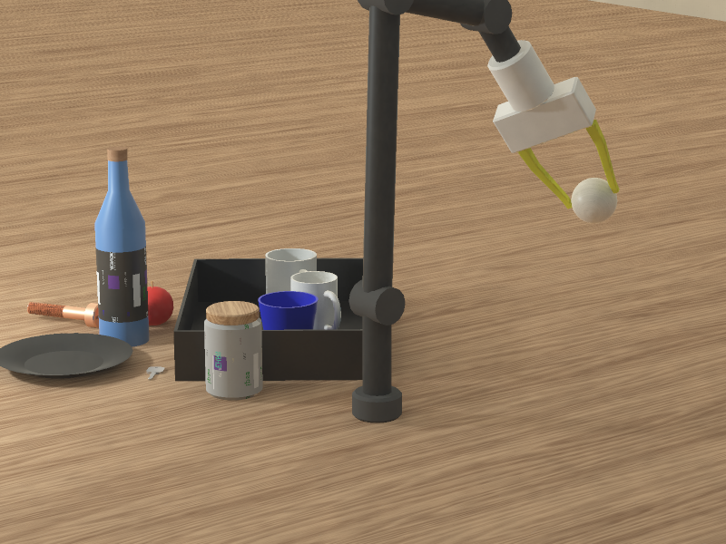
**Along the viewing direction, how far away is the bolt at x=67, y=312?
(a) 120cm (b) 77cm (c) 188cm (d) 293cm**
(d)

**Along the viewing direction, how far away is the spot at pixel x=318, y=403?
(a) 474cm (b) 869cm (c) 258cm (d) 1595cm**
(c)

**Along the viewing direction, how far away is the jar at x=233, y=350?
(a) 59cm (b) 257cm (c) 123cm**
(b)

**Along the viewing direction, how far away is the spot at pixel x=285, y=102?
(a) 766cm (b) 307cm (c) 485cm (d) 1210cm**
(c)

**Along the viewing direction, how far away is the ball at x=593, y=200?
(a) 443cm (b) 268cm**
(b)

